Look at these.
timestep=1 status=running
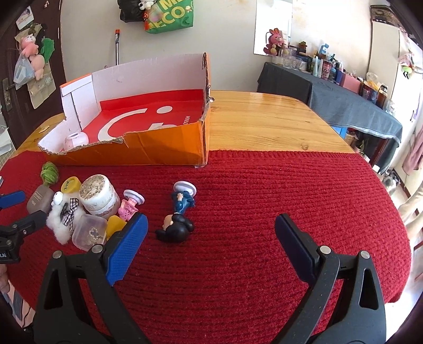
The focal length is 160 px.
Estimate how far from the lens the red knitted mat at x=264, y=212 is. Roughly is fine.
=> about 14 cm
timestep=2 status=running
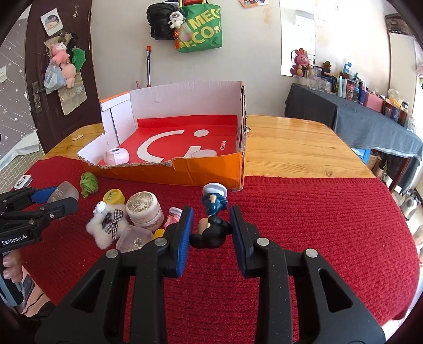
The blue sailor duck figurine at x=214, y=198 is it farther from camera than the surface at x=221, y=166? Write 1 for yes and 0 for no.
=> 0
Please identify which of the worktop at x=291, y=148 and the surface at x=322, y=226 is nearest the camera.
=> the surface at x=322, y=226
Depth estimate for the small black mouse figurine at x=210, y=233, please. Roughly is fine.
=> about 10 cm
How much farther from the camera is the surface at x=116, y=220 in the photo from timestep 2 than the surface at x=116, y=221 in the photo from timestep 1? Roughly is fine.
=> 4 cm
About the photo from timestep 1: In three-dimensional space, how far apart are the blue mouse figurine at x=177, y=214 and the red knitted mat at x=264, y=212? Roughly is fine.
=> about 8 cm
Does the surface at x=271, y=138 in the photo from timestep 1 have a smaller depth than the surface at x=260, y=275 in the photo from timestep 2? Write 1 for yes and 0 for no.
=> 0
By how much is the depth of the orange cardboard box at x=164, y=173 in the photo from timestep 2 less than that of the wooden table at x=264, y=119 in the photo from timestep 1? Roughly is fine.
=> 11 cm
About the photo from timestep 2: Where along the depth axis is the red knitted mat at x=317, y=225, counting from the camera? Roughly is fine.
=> about 14 cm
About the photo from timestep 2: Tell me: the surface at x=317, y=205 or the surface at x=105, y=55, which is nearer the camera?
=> the surface at x=317, y=205
